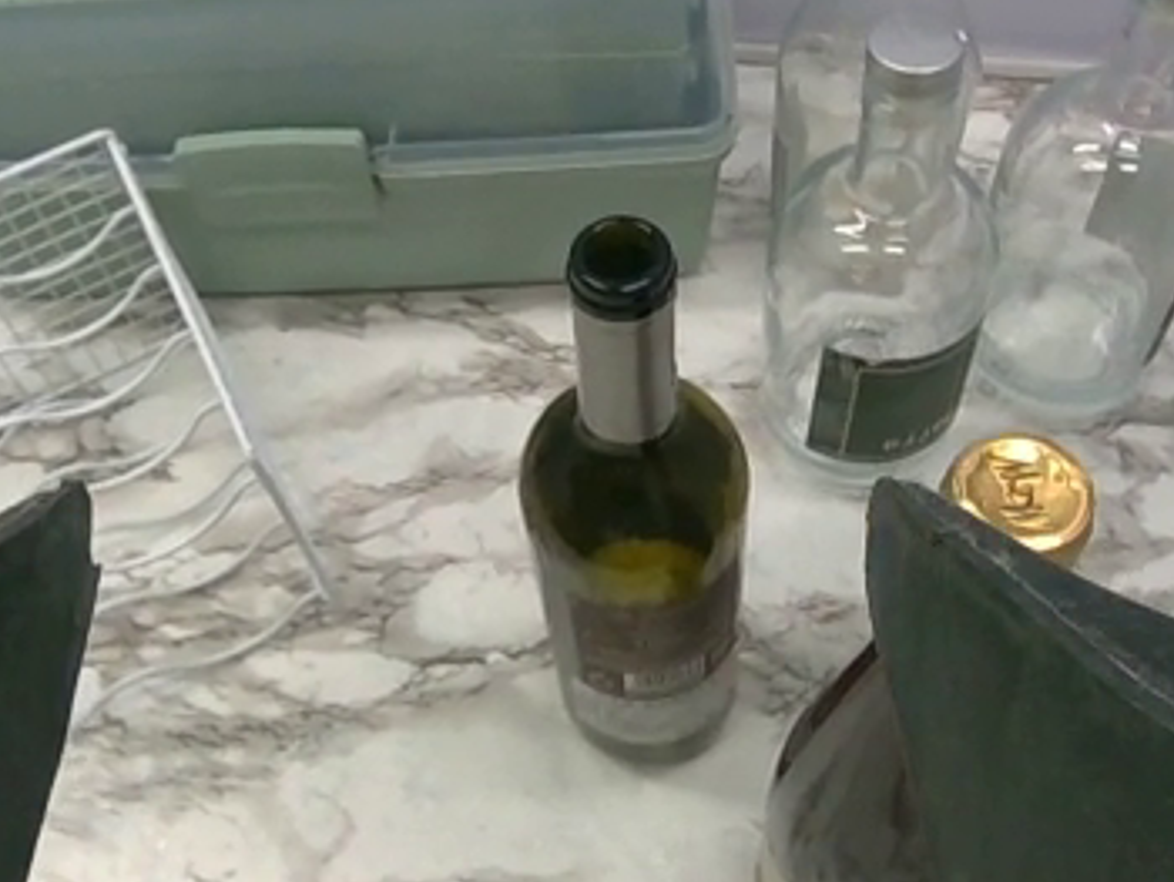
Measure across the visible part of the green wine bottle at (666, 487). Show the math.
Actual size: about 7.1 cm
Opposite edges: (521, 487), (749, 487)
Size in the image = 749 - 521 = 228 px
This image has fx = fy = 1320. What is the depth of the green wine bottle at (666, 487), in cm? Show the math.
Depth = focal length * actual size / size in the image = 1320 * 7.1 / 228 = 41.1 cm
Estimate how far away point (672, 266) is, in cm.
33.6
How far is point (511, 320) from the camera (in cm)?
69.5
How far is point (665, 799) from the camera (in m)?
0.54
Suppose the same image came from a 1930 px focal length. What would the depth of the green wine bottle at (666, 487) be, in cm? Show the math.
Depth = focal length * actual size / size in the image = 1930 * 7.1 / 228 = 60.1 cm
